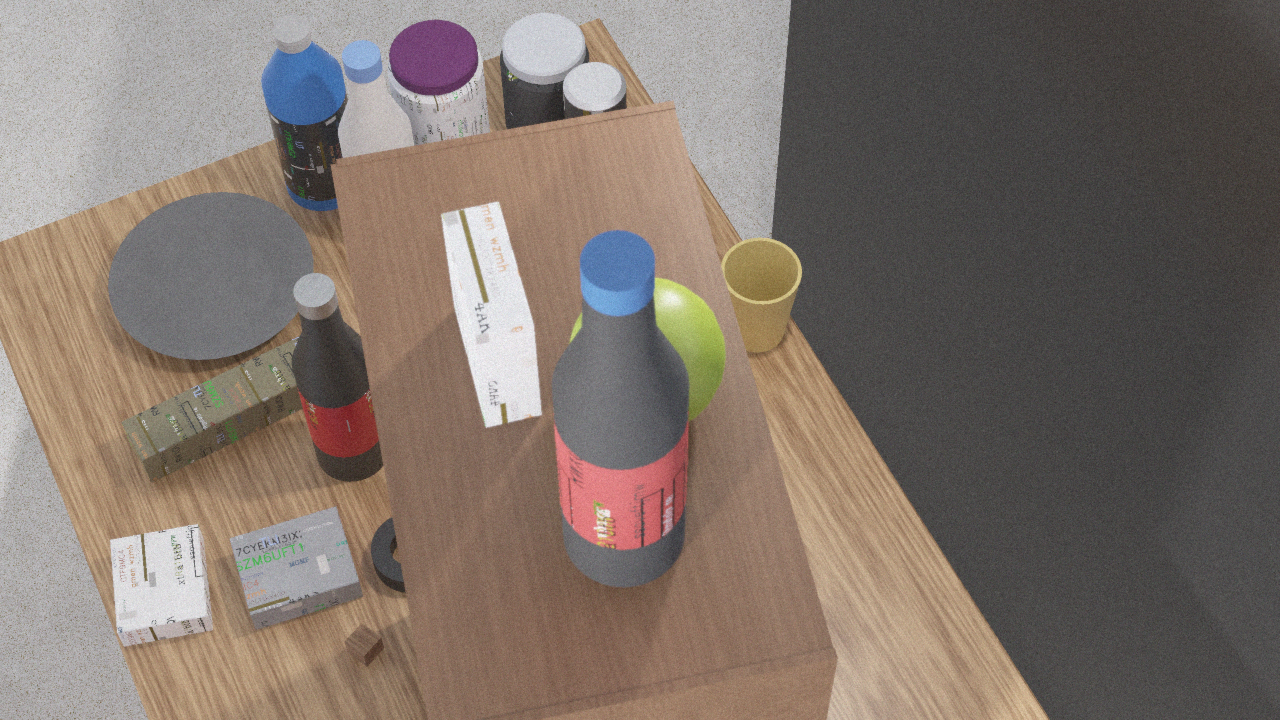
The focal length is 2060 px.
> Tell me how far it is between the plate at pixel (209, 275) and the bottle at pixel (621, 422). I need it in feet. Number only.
3.2
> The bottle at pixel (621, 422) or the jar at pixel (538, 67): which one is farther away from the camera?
jar
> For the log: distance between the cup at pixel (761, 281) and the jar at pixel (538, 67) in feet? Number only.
0.9
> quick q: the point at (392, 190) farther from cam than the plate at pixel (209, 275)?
no
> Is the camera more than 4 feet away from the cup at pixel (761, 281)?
yes
